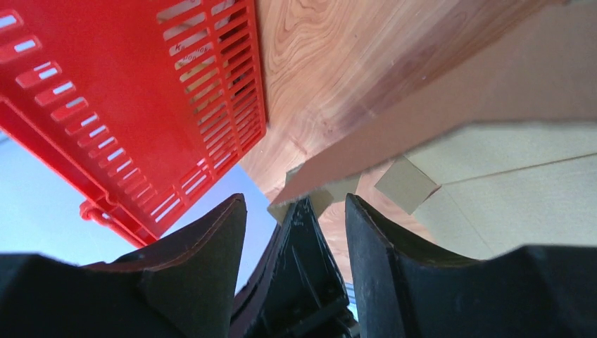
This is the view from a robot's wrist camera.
measured depth of the spot at pixel [559, 137] ... 17.7 centimetres
less depth (the spot at pixel [157, 136] vs the spot at pixel [61, 222]) ... the spot at pixel [157, 136]
the spot at pixel [426, 165] rearward offset from the spot at pixel [422, 36] ... 6.8 centimetres
distance from the spot at pixel [559, 137] to the spot at pixel [426, 165] ... 10.2 centimetres
depth reading for the spot at pixel [489, 209] ... 24.7 centimetres
Euclidean the spot at pixel [61, 222]–the spot at pixel [488, 172] ... 79.1 centimetres
the spot at pixel [489, 209] / the spot at pixel [157, 136] distance ... 30.7 centimetres
depth reading for the spot at pixel [488, 172] ... 22.7 centimetres
